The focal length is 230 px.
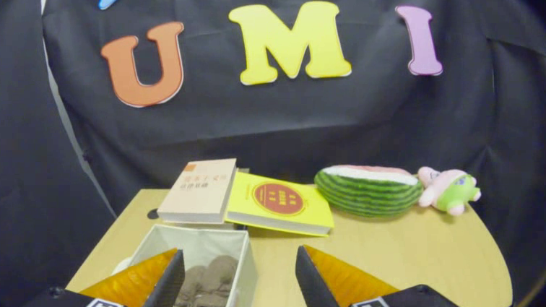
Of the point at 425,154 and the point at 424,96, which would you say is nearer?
the point at 424,96

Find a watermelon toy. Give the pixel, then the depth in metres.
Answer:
[367, 191], 0.532 metres

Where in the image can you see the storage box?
(243, 286)

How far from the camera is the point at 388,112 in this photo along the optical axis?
0.728 metres

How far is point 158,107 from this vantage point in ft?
2.480

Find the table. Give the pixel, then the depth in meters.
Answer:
[419,256], 0.424 meters

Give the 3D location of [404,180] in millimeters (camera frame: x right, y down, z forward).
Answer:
(342, 75, 528)

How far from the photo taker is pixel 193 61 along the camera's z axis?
2.280 feet

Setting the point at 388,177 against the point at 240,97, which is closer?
the point at 388,177

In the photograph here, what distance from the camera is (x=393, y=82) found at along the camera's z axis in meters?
0.676

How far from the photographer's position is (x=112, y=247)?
0.477m

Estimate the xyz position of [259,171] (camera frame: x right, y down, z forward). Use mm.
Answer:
(-47, 74, 837)

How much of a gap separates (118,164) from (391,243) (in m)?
1.050

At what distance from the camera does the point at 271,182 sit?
0.647 meters

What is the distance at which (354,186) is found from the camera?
1.793ft

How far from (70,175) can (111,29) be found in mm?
745

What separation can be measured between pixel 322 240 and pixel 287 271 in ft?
0.447

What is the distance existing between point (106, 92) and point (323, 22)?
0.856 metres

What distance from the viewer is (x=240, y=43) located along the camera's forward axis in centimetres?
67.4

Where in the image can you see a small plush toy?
(448, 188)

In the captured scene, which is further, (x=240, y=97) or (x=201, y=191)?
(x=240, y=97)
